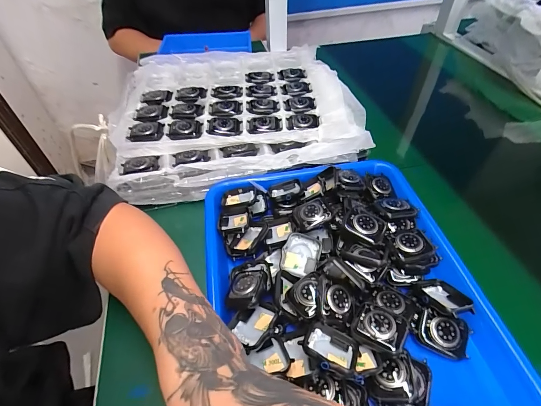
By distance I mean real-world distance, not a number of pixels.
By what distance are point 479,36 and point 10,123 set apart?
138.8 centimetres

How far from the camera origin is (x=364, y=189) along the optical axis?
37.2 centimetres

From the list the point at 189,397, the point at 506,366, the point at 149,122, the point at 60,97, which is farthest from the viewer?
the point at 60,97

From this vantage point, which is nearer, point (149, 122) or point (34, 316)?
point (34, 316)

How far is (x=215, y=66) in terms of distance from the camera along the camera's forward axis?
22.39 inches

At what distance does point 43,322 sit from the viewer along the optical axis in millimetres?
327

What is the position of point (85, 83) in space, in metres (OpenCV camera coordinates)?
(-0.753, -0.487, 1.261)

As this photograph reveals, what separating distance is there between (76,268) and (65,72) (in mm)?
1286

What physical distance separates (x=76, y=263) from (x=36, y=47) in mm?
1291

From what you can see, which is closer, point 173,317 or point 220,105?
point 173,317

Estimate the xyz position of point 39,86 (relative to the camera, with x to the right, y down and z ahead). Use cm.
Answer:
(-91.7, -46.5, 123.1)

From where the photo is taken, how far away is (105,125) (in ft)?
1.590

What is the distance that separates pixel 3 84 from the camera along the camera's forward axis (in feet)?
3.434

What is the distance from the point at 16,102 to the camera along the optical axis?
1.100m

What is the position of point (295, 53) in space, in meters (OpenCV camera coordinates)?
(0.046, -0.277, 0.574)

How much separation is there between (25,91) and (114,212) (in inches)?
48.14

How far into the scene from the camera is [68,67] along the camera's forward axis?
1225mm

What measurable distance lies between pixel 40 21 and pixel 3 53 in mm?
170

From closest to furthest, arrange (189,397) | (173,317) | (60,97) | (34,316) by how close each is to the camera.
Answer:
1. (189,397)
2. (173,317)
3. (34,316)
4. (60,97)

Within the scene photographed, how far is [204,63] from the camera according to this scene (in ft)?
1.883

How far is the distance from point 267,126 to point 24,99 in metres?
1.178

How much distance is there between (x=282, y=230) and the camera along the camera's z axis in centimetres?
36.1

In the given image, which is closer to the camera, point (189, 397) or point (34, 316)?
point (189, 397)
